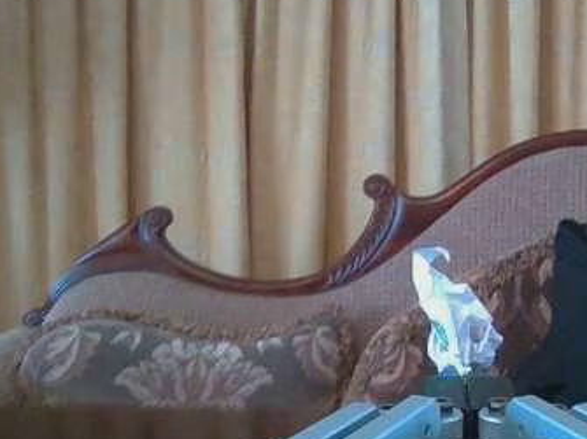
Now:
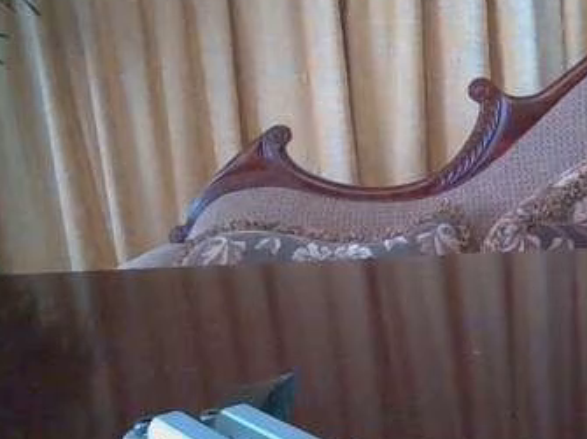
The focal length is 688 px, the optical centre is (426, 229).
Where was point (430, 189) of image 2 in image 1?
[315, 287]
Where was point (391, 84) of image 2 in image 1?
[292, 171]
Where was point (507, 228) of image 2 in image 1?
[388, 337]
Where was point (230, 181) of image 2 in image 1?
[99, 262]
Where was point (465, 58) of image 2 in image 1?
[370, 152]
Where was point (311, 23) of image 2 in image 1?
[213, 102]
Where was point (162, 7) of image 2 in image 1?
[54, 72]
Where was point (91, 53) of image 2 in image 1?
out of view
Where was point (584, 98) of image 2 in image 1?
[481, 204]
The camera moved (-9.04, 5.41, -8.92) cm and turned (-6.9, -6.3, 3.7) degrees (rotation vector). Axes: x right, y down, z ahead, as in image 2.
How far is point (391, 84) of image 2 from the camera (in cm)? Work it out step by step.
Match in image 1: (292, 171)
Lens distortion: small
Corrected for the turn = (292, 171) rotated by (6.9, 6.3, -3.7) degrees = (362, 94)
Shift in x = 362 − 391 = -29 px
Pixels from centre = 362 − 426 = -64 px
Depth = (focal length × move right − pixels from centre × move ahead) ÷ shift = (688 × (-9.04) − (-64) × (-8.92)) ÷ (-29) = (-6219.52 − 570.88) ÷ (-29) = -6790.4 ÷ (-29) = 234.2 cm
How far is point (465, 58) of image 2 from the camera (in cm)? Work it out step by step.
Match in image 1: (370, 152)
Lens distortion: small
Corrected for the turn = (370, 152) rotated by (6.9, 6.3, -3.7) degrees = (438, 68)
Shift in x = 438 − 465 = -27 px
Pixels from centre = 438 − 426 = 12 px
Depth = (focal length × move right − pixels from centre × move ahead) ÷ shift = (688 × (-9.04) − 12 × (-8.92)) ÷ (-27) = (-6219.52 − (-107.04)) ÷ (-27) = -6112.48 ÷ (-27) = 226.4 cm
